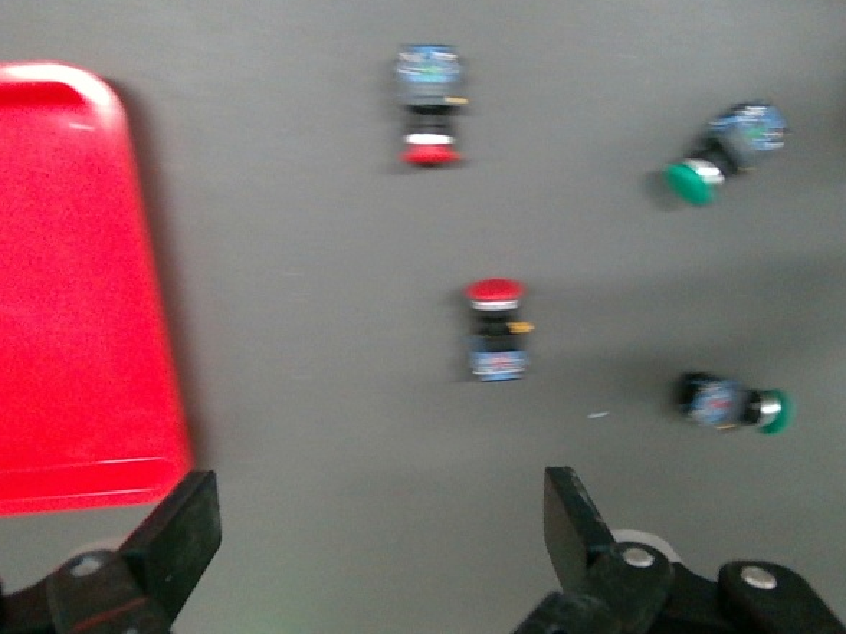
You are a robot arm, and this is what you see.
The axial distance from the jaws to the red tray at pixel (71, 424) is 27.9 centimetres.
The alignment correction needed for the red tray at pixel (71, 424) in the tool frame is 27.3 centimetres left and 6.8 centimetres down.
